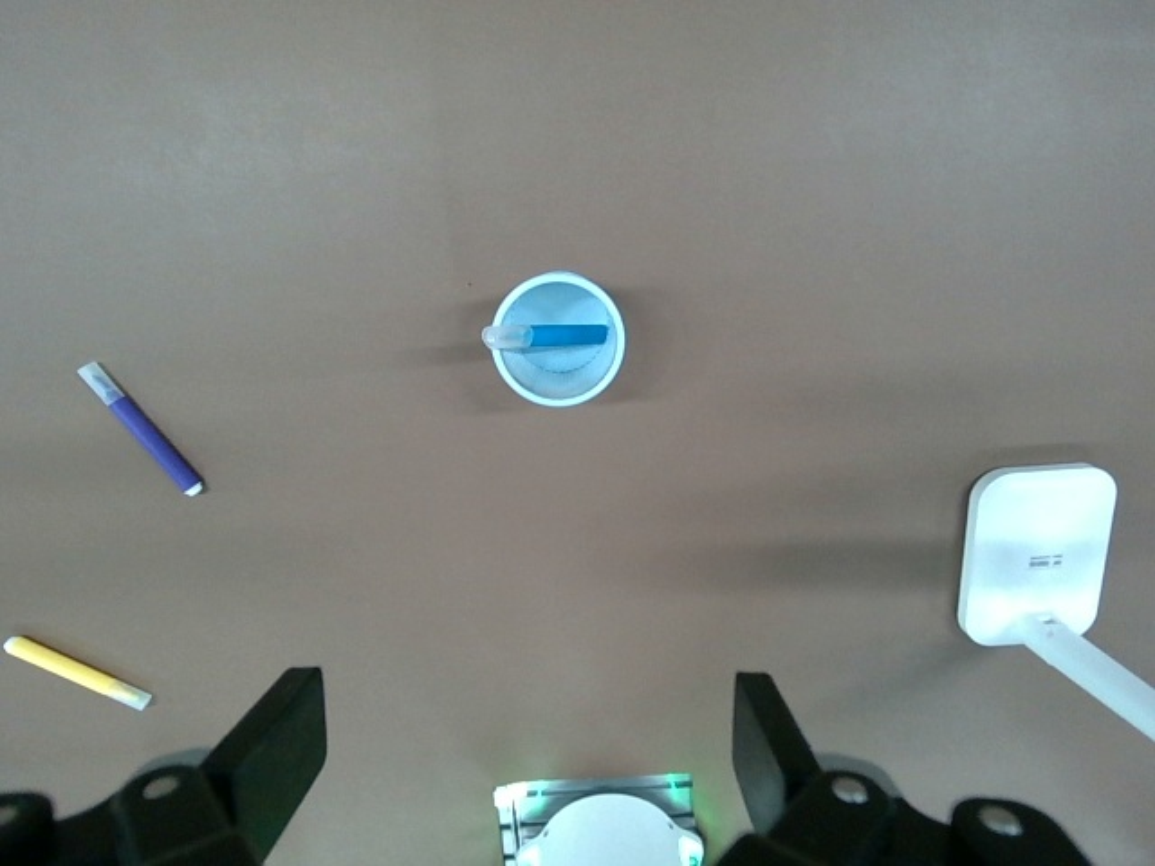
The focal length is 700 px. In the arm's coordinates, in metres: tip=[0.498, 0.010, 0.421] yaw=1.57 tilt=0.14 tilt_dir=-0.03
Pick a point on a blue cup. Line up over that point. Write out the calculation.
Blue cup: at (562, 379)
Where the gripper would land: (562, 402)
Error right in the picture ≈ -0.002 m
Error up in the picture ≈ 0.005 m
Picture right, in the arm's axes = (cos(yaw), sin(yaw)) = (cos(1.57), sin(1.57)) = (0.001, 1.000)
Picture up, in the arm's axes = (-sin(yaw), cos(yaw)) = (-1.000, 0.001)
Move = error right × picture right + error up × picture up = -0.002 × (0.001, 1.000) + 0.005 × (-1.000, 0.001) = (-0.005, -0.002) m
New position = tip + move = (0.498, 0.010) + (-0.005, -0.002) = (0.493, 0.008) m
Length of the move = √((-0.005)² + (-0.002)²) = 0.005 m
Lined up already (within 0.02 m)? 0.005 < 0.02, so yes
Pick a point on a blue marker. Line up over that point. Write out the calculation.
Blue marker: at (562, 338)
Where the gripper would land: (562, 402)
Error right in the picture ≈ -0.001 m
Error up in the picture ≈ 0.039 m
Picture right, in the arm's axes = (cos(yaw), sin(yaw)) = (cos(1.57), sin(1.57)) = (0.001, 1.000)
Picture up, in the arm's axes = (-sin(yaw), cos(yaw)) = (-1.000, 0.001)
Move = error right × picture right + error up × picture up = -0.001 × (0.001, 1.000) + 0.039 × (-1.000, 0.001) = (-0.039, -0.001) m
New position = tip + move = (0.498, 0.010) + (-0.039, -0.001) = (0.459, 0.009) m
Length of the move = √((-0.039)² + (-0.001)²) = 0.039 m
Lined up already (within 0.02 m)? 0.039 ≥ 0.02, so no
